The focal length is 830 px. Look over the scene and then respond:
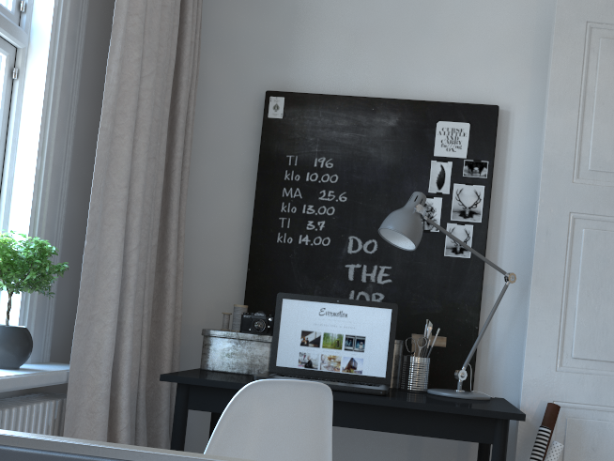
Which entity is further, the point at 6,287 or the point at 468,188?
the point at 468,188

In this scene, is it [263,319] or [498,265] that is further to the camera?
[498,265]

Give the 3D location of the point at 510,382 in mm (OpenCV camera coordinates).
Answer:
(809, 604, 3268)

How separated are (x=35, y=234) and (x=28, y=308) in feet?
0.78

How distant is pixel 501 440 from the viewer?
8.33ft

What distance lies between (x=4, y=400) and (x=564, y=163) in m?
2.16

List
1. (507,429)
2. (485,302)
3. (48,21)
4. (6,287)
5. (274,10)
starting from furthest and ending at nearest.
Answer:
1. (274,10)
2. (485,302)
3. (48,21)
4. (507,429)
5. (6,287)

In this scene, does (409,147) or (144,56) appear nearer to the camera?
(144,56)

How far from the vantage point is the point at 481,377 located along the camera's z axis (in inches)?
129

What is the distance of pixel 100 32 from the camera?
10.3 ft

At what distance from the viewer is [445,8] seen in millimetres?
3490

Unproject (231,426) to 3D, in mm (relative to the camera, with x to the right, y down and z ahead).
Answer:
(-190, 493, 2066)

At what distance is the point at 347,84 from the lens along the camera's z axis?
3506mm

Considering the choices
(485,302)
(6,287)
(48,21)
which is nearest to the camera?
(6,287)

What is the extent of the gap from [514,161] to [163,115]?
1398 mm

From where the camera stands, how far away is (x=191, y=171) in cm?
355

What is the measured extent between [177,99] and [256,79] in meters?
0.43

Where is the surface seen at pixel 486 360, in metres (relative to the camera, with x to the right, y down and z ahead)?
(0.72, 0.52, 3.29)

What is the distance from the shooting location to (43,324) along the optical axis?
2.76 meters

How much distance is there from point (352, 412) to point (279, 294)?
60cm

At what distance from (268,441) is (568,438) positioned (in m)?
1.48

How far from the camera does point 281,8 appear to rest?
3583 millimetres

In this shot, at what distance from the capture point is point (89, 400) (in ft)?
8.71
